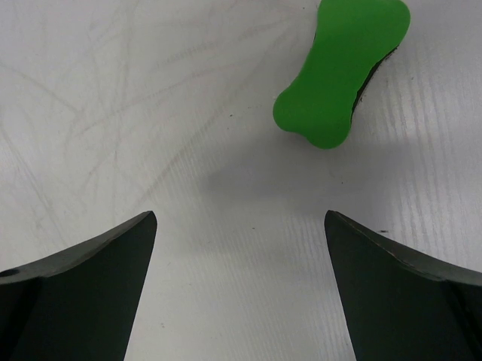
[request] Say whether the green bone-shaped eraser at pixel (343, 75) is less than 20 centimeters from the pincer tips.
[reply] Yes.
